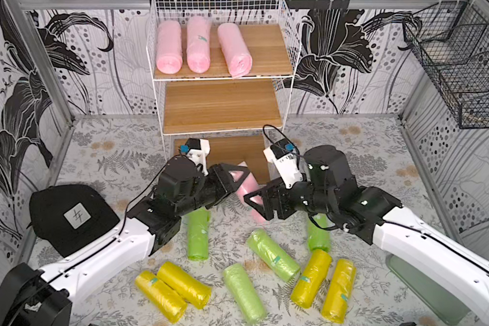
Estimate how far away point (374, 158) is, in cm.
112.7
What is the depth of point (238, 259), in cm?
91.4
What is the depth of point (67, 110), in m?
1.228
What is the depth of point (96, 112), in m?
1.265
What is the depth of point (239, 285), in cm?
84.0
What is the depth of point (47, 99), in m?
1.161
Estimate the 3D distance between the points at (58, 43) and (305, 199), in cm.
84.6
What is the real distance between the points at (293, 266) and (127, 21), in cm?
79.4
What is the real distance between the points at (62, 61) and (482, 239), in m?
1.282
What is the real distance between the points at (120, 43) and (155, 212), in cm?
63.5
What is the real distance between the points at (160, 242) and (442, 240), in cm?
42.8
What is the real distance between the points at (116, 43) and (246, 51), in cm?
50.6
